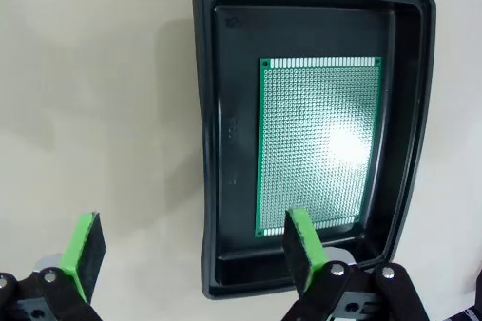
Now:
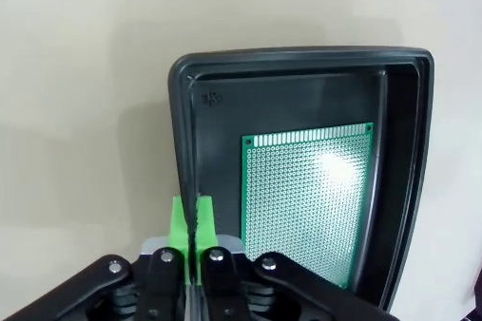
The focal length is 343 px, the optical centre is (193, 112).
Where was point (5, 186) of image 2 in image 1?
[23, 80]
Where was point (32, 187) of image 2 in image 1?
[45, 82]
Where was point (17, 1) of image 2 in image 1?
out of view
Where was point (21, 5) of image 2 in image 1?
out of view
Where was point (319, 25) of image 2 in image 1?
out of view
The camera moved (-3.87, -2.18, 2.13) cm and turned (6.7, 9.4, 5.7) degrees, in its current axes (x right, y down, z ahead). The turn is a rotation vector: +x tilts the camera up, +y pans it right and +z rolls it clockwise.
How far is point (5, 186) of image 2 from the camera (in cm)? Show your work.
Match in image 1: (23, 80)
Lens distortion: too large to triangulate
Estimated depth ≈ 14.3 cm
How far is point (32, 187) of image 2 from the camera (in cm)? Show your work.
Match in image 1: (45, 82)
Lens distortion: too large to triangulate
Estimated depth ≈ 14.7 cm
